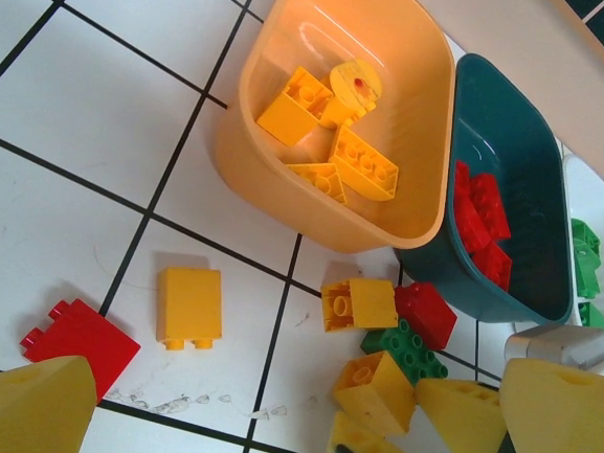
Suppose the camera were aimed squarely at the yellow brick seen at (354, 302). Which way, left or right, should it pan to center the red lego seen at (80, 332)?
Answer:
left
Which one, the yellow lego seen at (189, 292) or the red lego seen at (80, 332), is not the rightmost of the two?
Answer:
the red lego
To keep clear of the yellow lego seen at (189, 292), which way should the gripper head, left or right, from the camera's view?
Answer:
right
